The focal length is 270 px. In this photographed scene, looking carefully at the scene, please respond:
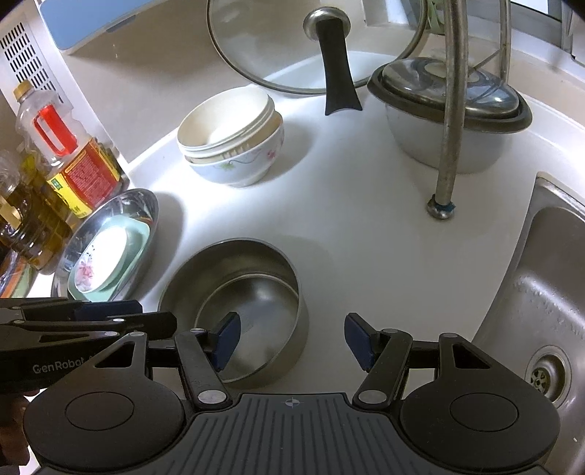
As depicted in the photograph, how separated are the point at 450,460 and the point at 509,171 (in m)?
0.347

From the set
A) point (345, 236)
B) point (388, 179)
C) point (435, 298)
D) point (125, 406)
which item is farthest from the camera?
point (388, 179)

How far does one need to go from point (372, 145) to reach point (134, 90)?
335 mm

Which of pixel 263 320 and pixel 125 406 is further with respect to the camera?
pixel 263 320

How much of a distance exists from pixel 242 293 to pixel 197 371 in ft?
0.539

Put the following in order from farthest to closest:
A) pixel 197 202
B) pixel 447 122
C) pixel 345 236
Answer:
pixel 197 202 → pixel 345 236 → pixel 447 122

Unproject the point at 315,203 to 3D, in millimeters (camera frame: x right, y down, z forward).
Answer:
(27, -51, 282)

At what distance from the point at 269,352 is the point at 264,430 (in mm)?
163

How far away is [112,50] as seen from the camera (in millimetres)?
232

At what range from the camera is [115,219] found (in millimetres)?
344

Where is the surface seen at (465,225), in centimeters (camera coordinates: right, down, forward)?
(16.7, -2.6, 22.4)

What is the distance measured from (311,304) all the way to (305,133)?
257 mm

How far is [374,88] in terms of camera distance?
24.5 cm

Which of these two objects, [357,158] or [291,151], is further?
[291,151]

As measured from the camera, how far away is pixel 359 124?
35.1cm

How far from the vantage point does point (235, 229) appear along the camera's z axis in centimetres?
28.7

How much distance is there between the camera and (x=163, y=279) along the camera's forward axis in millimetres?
271

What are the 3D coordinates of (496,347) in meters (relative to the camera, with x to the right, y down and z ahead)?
(0.173, 0.079, 0.172)

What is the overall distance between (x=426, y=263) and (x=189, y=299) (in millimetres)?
200

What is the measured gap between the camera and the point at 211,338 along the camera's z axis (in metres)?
0.096

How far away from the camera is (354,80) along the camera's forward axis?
43.5 cm

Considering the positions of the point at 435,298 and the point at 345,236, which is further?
the point at 345,236

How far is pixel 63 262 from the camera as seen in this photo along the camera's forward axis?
1.002 feet
